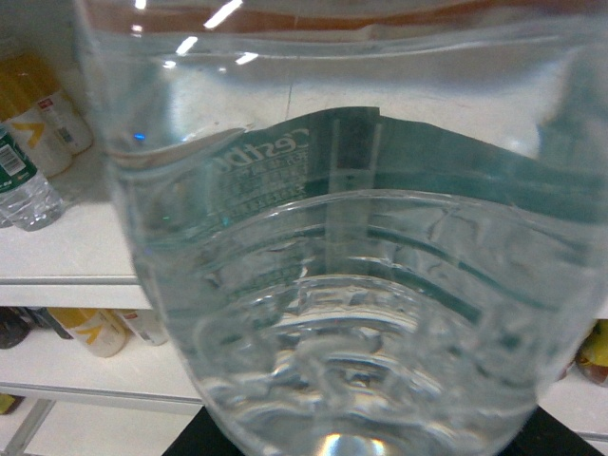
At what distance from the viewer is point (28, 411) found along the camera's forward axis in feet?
3.000

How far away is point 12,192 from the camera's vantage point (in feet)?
1.479

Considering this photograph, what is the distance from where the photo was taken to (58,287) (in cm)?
39.9

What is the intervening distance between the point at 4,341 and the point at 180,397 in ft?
1.397

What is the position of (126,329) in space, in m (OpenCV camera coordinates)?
(-0.344, 0.174, 0.706)

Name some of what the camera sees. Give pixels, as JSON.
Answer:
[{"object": "clear ribbed water bottle", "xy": [351, 285]}]

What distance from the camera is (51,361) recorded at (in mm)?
708

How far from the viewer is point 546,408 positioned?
0.497 metres

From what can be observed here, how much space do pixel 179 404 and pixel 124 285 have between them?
309 millimetres

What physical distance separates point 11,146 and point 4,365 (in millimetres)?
504

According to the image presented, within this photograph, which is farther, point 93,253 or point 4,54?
point 4,54

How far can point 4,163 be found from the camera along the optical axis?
443 mm

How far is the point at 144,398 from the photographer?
61.2cm

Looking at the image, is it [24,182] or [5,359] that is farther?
[5,359]

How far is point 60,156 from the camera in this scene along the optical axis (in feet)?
1.973

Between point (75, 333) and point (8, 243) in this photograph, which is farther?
point (75, 333)

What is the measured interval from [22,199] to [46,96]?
0.217m

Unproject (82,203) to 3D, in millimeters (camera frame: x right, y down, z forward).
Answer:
(-314, -45, 518)
